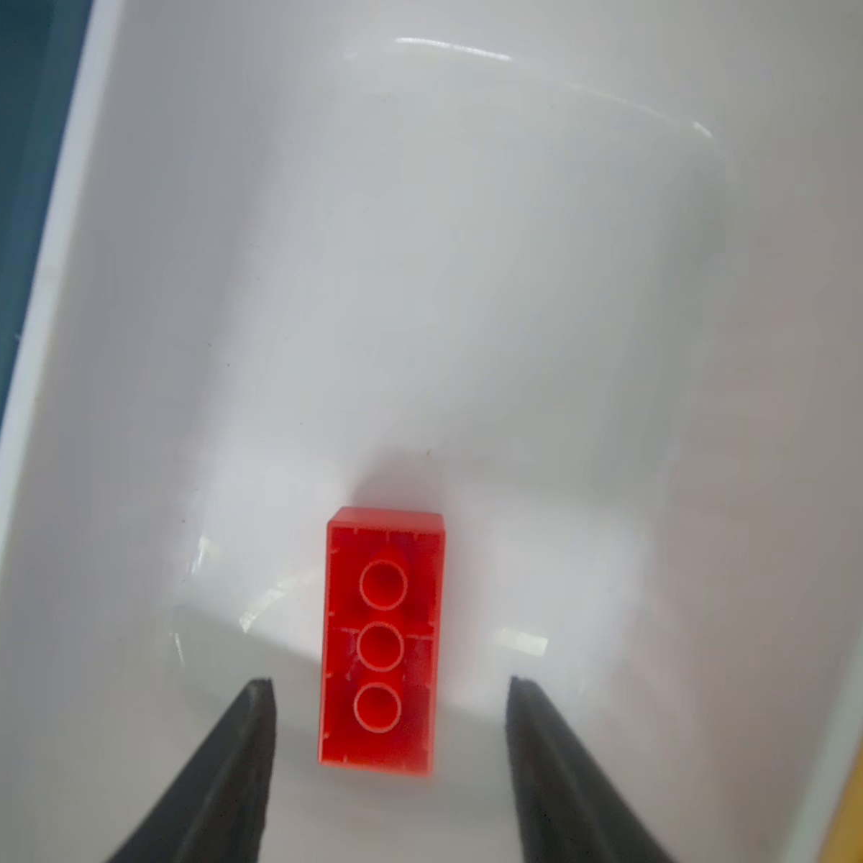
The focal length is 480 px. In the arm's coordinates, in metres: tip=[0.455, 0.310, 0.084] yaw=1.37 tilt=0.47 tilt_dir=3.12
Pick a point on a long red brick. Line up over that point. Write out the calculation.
Long red brick: at (382, 642)
Spot straight below the gripper: (399, 630)
Gap right in the picture ≈ -0.004 m
Gap up in the picture ≈ -0.004 m
Picture right, in the arm's axes = (cos(yaw), sin(yaw)) = (cos(1.37), sin(1.37)) = (0.199, 0.980)
Picture up, in the arm's axes = (-sin(yaw), cos(yaw)) = (-0.980, 0.199)
Move = gap right × picture right + gap up × picture up = -0.004 × (0.199, 0.980) + (-0.004) × (-0.980, 0.199) = (0.003, -0.005) m
New position = tip + move = (0.455, 0.310) + (0.003, -0.005) = (0.458, 0.305) m
Length of the move = √(0.003² + (-0.005)²) = 0.006 m
Lined up already (within 0.02 m)? 0.006 < 0.02, so yes
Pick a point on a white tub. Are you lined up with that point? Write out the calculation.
White tub: at (482, 300)
Spot straight below the gripper: (399, 630)
Gap right in the picture ≈ 0.024 m
Gap up in the picture ≈ 0.086 m
Picture right, in the arm's axes = (cos(yaw), sin(yaw)) = (cos(1.37), sin(1.37)) = (0.199, 0.980)
Picture up, in the arm's axes = (-sin(yaw), cos(yaw)) = (-0.980, 0.199)
Move = gap right × picture right + gap up × picture up = 0.024 × (0.199, 0.980) + 0.086 × (-0.980, 0.199) = (-0.080, 0.041) m
New position = tip + move = (0.455, 0.310) + (-0.080, 0.041) = (0.375, 0.351) m
Length of the move = √((-0.080)² + 0.041²) = 0.090 m
Lined up (within 0.02 m)? 0.090 ≥ 0.02, so no
